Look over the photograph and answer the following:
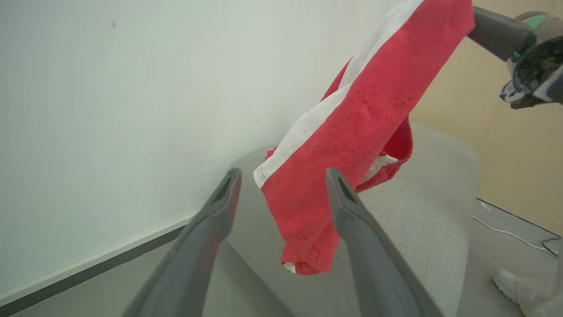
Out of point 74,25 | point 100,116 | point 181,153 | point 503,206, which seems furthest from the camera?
point 503,206

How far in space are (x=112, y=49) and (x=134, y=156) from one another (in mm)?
231

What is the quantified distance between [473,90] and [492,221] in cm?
74.0

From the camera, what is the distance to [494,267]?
2.766 ft

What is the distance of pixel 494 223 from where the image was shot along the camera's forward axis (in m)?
1.106

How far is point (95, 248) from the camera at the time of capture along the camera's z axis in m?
0.516

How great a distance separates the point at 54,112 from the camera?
0.362 meters

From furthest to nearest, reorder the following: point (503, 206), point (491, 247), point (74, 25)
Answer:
point (503, 206) → point (491, 247) → point (74, 25)

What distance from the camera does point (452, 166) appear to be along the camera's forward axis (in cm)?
71.1

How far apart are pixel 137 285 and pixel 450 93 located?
165.3 centimetres

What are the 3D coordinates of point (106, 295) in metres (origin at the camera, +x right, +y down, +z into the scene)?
(-0.439, 0.319, 0.497)

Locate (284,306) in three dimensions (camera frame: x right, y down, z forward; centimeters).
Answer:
(0.5, 30.9, 46.0)

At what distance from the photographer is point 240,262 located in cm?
54.2

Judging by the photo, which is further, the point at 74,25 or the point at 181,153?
the point at 181,153

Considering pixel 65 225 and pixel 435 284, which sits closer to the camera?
pixel 435 284

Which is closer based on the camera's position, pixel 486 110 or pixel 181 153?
pixel 181 153

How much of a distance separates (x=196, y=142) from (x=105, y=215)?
0.289m

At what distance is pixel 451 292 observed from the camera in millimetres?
344

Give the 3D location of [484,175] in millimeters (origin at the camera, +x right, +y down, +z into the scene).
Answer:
(1183, 48, 1189)

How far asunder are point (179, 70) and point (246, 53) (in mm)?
201

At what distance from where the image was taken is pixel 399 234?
0.393 metres

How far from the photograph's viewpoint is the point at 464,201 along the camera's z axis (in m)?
0.557

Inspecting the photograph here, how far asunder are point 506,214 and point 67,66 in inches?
77.68
